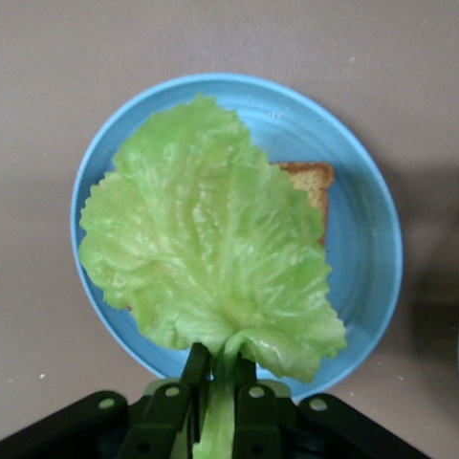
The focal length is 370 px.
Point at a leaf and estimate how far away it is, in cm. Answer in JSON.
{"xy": [205, 249], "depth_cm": 14.5}
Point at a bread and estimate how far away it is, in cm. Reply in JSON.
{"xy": [313, 183], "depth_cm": 19.5}
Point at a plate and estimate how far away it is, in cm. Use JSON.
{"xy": [372, 258], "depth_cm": 19.7}
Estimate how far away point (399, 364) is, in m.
0.232
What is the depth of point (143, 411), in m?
0.113
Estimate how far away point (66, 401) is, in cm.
33.2
